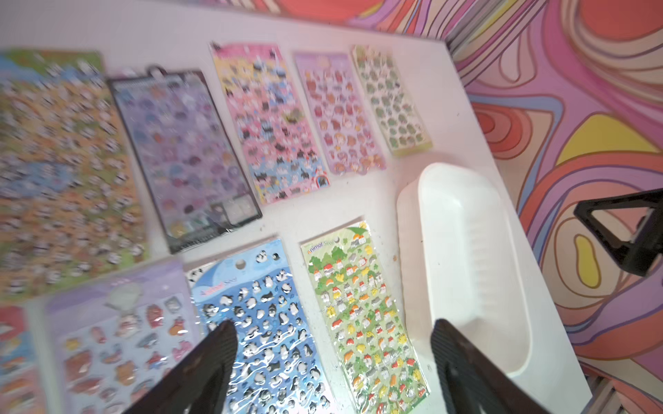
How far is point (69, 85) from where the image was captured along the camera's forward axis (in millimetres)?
233

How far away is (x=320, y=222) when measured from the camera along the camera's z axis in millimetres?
296

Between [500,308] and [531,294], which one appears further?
[531,294]

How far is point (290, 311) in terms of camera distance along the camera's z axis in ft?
0.836

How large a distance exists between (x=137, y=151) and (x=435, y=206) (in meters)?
0.400

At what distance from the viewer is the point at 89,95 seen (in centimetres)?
23.7

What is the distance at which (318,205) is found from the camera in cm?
30.1

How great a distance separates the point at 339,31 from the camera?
40.4cm

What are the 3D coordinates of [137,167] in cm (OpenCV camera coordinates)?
(-19.8, -3.4, 23.6)

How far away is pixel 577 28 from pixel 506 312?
46.0 centimetres

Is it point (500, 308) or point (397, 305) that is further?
point (500, 308)

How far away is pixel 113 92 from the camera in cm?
24.6

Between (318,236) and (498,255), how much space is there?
0.911ft

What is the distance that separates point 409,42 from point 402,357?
52.3 centimetres

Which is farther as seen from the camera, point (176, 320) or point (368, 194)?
point (368, 194)

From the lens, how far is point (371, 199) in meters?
0.335

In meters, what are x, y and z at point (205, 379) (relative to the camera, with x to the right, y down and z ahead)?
(-0.040, 0.053, 0.074)

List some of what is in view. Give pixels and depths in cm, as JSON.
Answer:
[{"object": "white storage box", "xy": [466, 257], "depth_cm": 37.7}, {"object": "green sheet", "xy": [363, 308], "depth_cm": 28.8}, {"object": "blue penguin sheet", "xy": [266, 322], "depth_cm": 24.3}]
